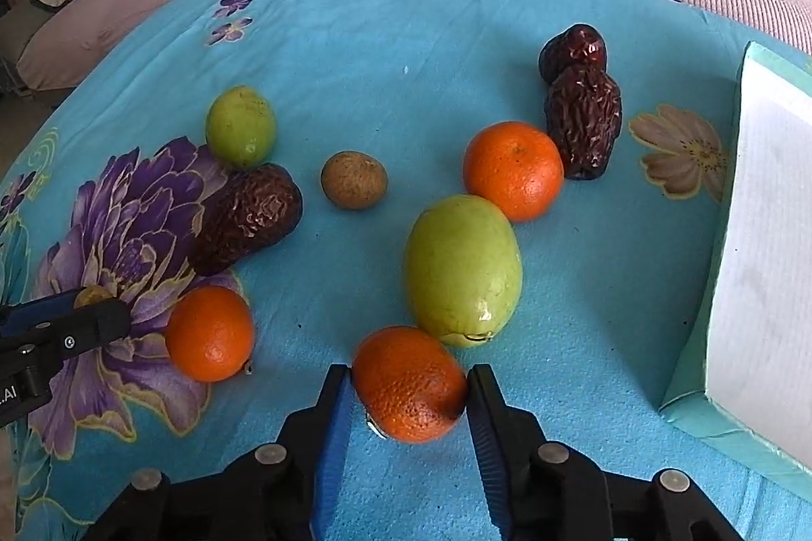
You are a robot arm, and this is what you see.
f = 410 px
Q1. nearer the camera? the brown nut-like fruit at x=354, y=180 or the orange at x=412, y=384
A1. The orange is nearer.

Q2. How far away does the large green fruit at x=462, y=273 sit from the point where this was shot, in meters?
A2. Roughly 0.118 m from the viewpoint.

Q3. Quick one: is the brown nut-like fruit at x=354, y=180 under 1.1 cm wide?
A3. nope

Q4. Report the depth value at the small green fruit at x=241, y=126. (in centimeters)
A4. It's roughly 17.8 cm from the lens.

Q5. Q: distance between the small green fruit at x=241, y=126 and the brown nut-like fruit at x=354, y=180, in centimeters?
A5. My estimate is 7.2 cm.

